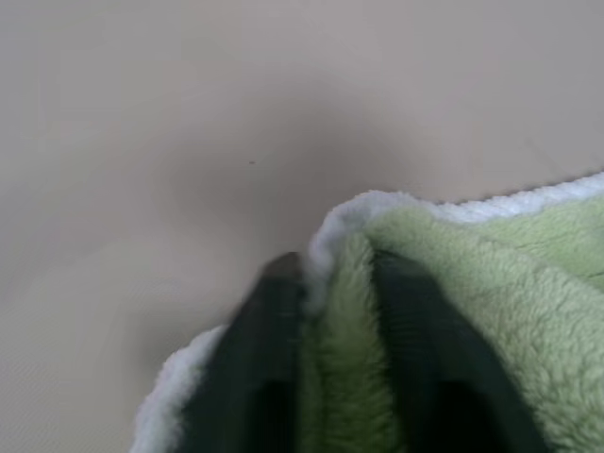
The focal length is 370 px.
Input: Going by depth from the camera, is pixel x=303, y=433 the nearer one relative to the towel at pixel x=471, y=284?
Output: Yes
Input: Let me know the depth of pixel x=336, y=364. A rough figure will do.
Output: 8 cm
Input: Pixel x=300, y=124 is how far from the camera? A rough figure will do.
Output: 11 cm
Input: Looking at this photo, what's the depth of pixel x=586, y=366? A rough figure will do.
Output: 7 cm
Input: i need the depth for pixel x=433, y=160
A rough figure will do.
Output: 11 cm
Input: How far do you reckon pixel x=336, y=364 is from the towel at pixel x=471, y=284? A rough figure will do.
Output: 4 cm
